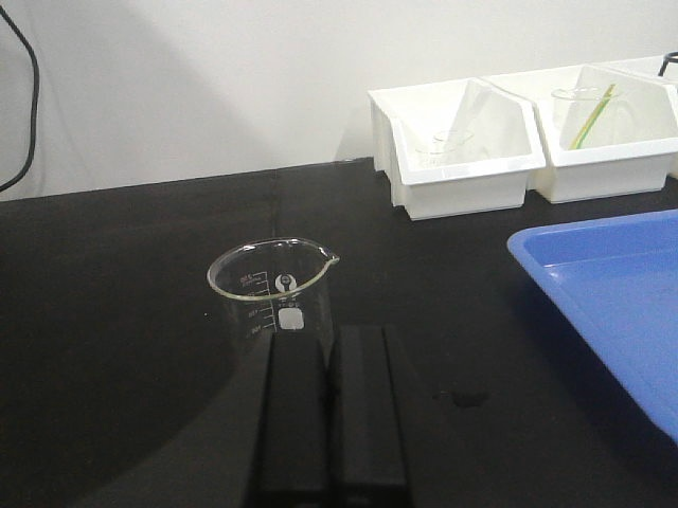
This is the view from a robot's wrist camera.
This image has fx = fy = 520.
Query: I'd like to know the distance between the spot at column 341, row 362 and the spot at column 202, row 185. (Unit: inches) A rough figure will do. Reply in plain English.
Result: The Euclidean distance from the spot at column 341, row 362 to the spot at column 202, row 185 measures 28 in.
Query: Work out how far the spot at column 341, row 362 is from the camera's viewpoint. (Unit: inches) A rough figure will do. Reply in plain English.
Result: Along the camera's viewing axis, the spot at column 341, row 362 is 4 in out.
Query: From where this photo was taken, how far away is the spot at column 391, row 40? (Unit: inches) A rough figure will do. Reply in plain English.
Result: The camera's distance to the spot at column 391, row 40 comes out to 30 in.
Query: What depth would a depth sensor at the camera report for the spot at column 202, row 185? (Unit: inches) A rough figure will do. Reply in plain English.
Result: Seen from the camera, the spot at column 202, row 185 lies at a depth of 31 in.
